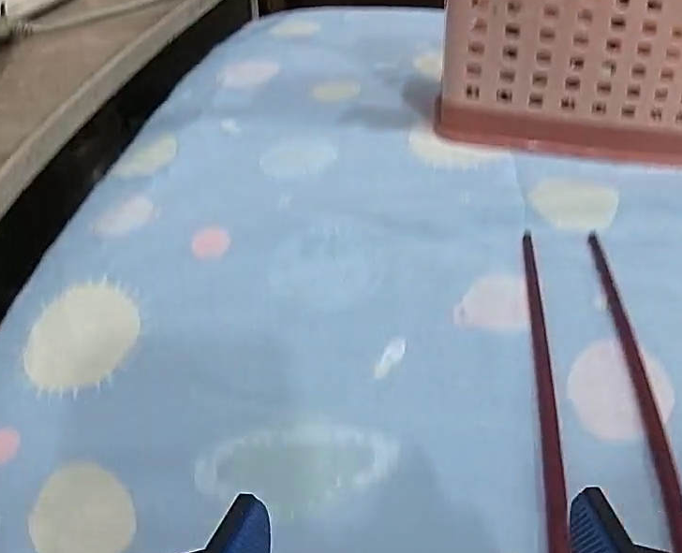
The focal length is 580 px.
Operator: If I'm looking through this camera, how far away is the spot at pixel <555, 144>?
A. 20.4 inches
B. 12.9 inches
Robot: B
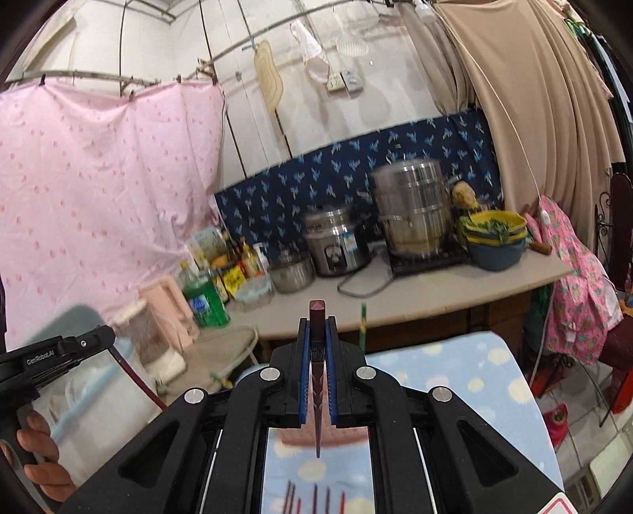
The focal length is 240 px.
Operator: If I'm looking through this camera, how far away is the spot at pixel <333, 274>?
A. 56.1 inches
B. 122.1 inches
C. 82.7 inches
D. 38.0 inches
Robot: D
